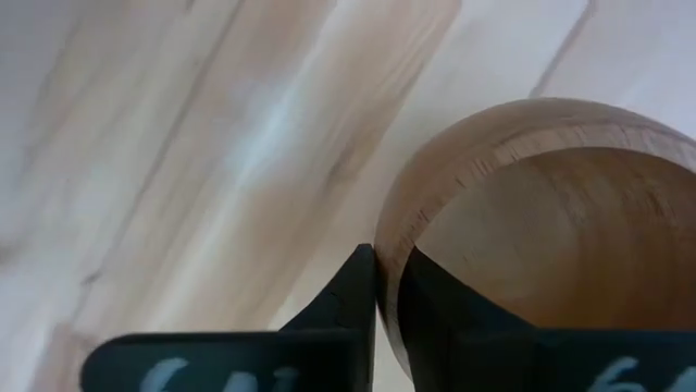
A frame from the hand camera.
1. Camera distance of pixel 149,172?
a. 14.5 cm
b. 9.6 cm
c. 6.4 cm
a. 14.5 cm
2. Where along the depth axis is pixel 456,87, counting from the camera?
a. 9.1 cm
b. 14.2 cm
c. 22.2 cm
b. 14.2 cm
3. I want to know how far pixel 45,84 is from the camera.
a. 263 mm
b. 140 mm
b. 140 mm
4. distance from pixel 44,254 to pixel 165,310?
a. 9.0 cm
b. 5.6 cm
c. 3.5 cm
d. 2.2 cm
b. 5.6 cm
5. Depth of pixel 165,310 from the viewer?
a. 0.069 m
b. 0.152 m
b. 0.152 m
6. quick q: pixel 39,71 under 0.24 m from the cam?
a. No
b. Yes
b. Yes
